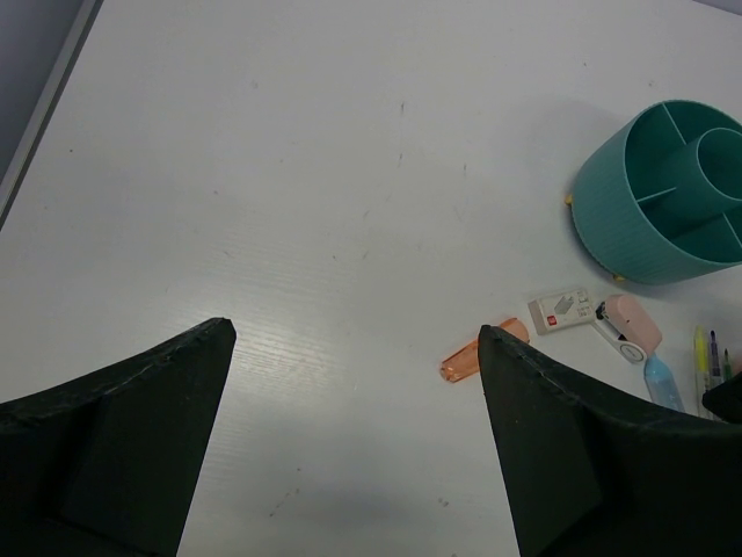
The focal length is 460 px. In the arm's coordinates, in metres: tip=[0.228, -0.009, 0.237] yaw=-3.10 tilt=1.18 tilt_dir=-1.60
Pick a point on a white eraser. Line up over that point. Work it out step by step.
White eraser: at (562, 310)
Where the gripper would land: (312, 382)
Offset right in the image ~ 0.217 m
Offset up in the image ~ 0.066 m
Image right, in the arm's axes = (cos(yaw), sin(yaw)) = (cos(-3.10), sin(-3.10)) = (-0.999, -0.042)
Image up, in the arm's axes = (-sin(yaw), cos(yaw)) = (0.042, -0.999)
Move = offset right * image right + offset up * image up = 0.217 * (-0.999, -0.042) + 0.066 * (0.042, -0.999) = (-0.214, -0.075) m
Goal = tip + move = (0.228, -0.009) + (-0.214, -0.075) = (0.014, -0.084) m
Distance to move = sqrt((-0.214)**2 + (-0.075)**2) = 0.227 m
Lined up to begin with (within 0.02 m)? 0.227 >= 0.02, so no
